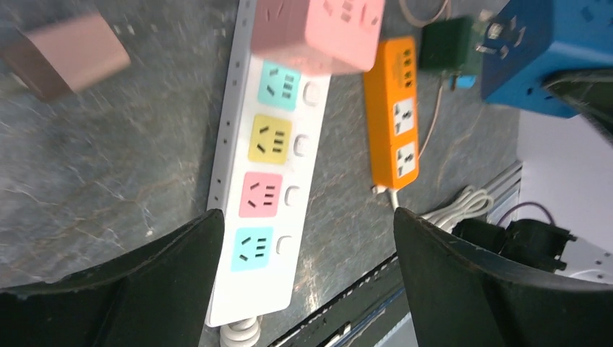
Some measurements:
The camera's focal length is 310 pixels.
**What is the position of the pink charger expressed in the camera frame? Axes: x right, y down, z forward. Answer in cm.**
(0.3, -7.5, 16.9)

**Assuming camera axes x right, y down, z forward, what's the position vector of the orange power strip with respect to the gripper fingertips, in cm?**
(8.1, -11.1, 16.0)

